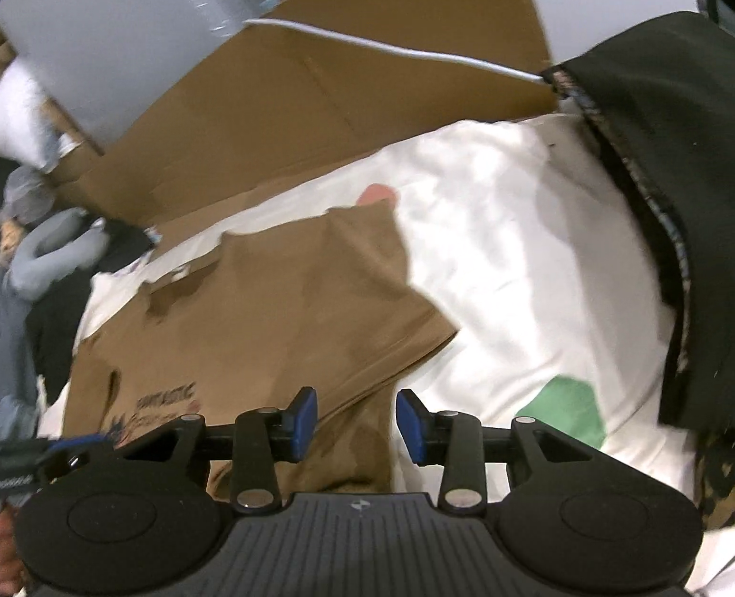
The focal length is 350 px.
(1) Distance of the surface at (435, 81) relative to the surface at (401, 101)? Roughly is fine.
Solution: ~0.05 metres
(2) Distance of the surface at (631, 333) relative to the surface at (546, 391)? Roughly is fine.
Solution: ~0.06 metres
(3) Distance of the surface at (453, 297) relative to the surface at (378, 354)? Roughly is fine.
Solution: ~0.06 metres
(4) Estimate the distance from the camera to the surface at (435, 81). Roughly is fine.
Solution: ~0.31 metres
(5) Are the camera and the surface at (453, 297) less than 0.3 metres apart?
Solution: yes
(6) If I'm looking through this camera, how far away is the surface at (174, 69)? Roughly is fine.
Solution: ~0.40 metres
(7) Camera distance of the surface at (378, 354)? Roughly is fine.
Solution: ~0.22 metres
